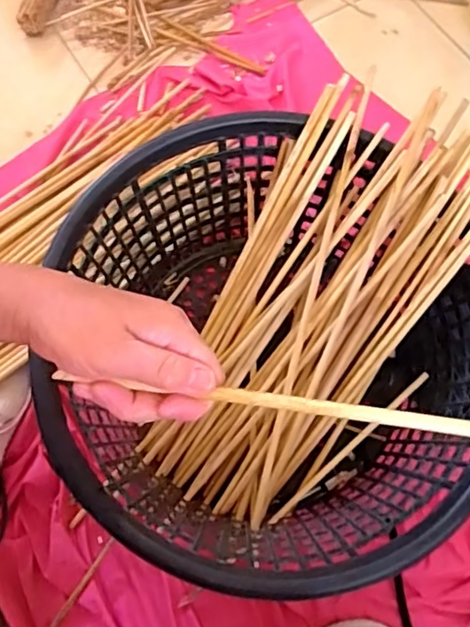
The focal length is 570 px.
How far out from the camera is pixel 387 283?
2.124ft

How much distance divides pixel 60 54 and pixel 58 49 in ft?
0.034

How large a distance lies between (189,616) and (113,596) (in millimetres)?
92

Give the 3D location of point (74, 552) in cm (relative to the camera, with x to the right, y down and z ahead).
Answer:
(-18.8, 27.6, 69.2)

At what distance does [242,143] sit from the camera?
0.683 meters

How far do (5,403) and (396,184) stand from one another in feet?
1.765

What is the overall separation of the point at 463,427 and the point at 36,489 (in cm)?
56.4

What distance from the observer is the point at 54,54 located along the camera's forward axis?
0.955 metres

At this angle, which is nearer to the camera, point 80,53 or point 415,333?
point 415,333

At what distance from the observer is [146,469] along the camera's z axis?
69.5cm

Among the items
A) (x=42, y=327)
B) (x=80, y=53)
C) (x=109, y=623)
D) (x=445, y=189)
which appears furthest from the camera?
(x=80, y=53)

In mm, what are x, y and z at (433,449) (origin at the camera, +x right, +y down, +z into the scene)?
(220, 148, 642)

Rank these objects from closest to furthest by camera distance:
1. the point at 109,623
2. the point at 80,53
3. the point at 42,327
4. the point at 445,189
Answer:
the point at 42,327 < the point at 445,189 < the point at 109,623 < the point at 80,53

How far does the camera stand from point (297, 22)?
3.204ft

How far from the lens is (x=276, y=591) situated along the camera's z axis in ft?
1.683

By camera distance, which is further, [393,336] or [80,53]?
[80,53]

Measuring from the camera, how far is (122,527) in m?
0.526

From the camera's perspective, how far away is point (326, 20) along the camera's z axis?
0.986m

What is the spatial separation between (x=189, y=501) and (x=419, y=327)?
356 millimetres

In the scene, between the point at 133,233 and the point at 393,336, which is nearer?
the point at 393,336

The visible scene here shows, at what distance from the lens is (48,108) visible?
2.990ft

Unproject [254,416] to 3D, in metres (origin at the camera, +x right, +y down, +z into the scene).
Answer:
(0.023, 0.118, 0.679)

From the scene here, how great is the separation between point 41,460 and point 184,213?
0.362m
